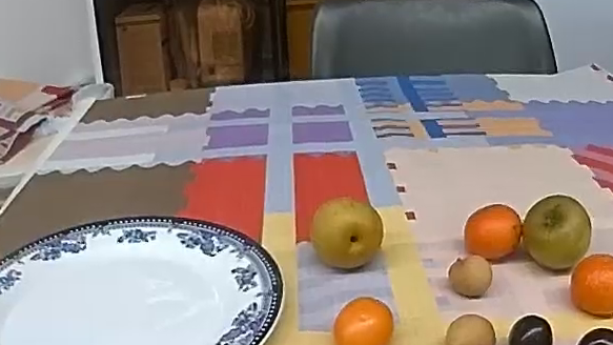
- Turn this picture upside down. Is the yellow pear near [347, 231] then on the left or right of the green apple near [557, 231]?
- Right
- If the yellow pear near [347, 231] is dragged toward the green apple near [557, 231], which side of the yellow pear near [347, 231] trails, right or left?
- Left
